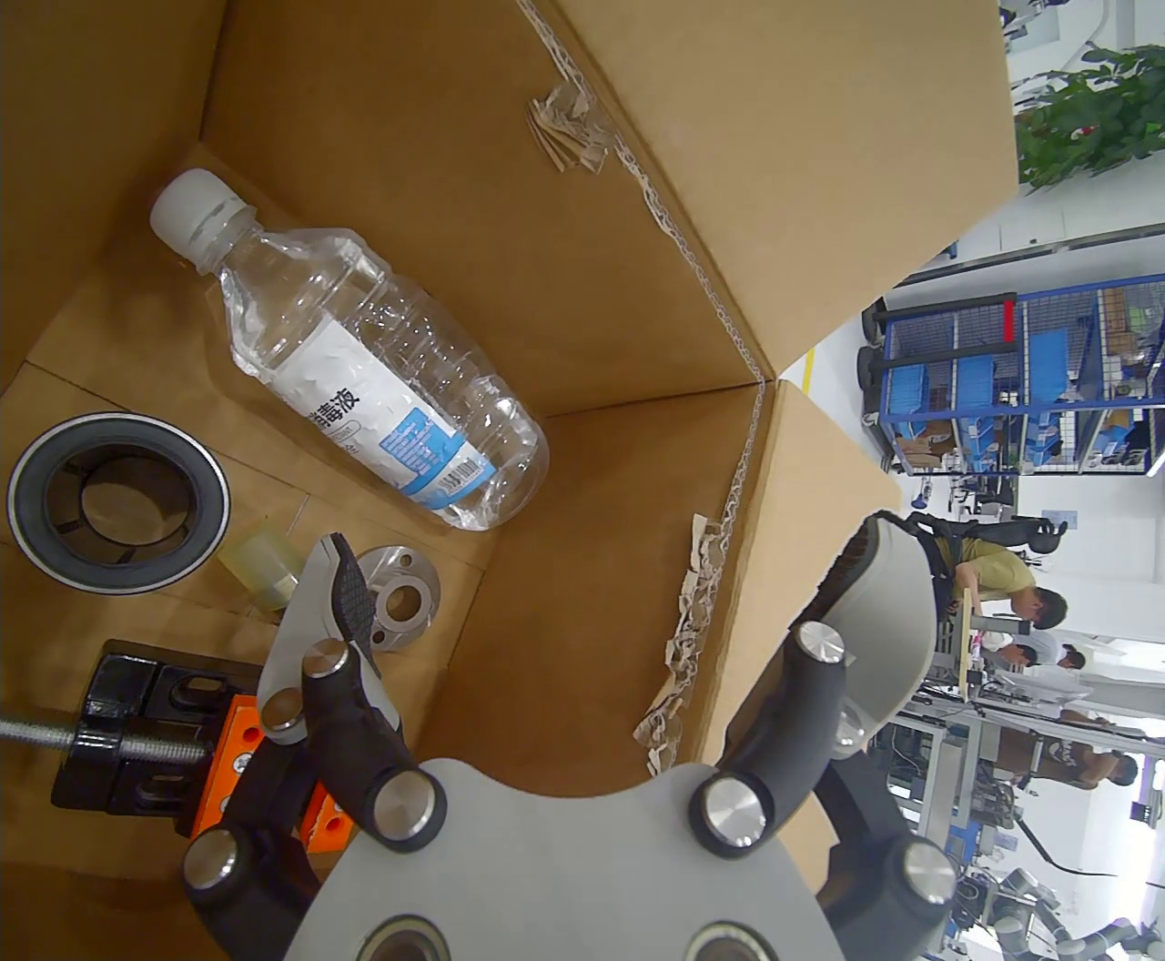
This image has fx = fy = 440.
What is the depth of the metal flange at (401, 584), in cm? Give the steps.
Actual span ≈ 5.3 cm
Edges: (396, 546), (411, 643)
Span in pixels = √((411 - 396)² + (643 - 546)²) = 98 px
Distance = focal length · actual span / span in pixels = 440 · 5.3 / 98 = 23.8 cm
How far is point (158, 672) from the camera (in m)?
0.170
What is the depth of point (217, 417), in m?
0.194
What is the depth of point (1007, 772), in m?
2.609
